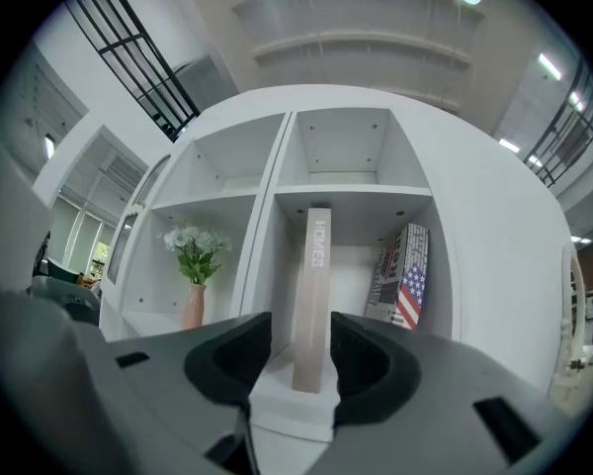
### distance camera pixel (320, 208)
Measure in cm. Use a full sentence.
Measured from the camera, pixel (320, 208) is 26 cm away.

### From the camera, how far is the flag-print book located at (406, 277)? Measure in cm. Use a full sentence.
The depth of the flag-print book located at (406, 277) is 17 cm.

### What depth would a depth sensor at the camera report for pixel (348, 210)? Measure in cm. Use a full sentence.
Pixel (348, 210) lies at roughly 25 cm from the camera.

### Between pixel (282, 238) and the flag-print book located at (406, 277), what's the distance? Measure in cm. Use a full sentence.
Taking depth into account, pixel (282, 238) and the flag-print book located at (406, 277) are 22 cm apart.

### Find the distance between pixel (364, 284) and the camera. Measure in cm. Use a full sentence.
Looking through the camera, pixel (364, 284) is about 36 cm away.

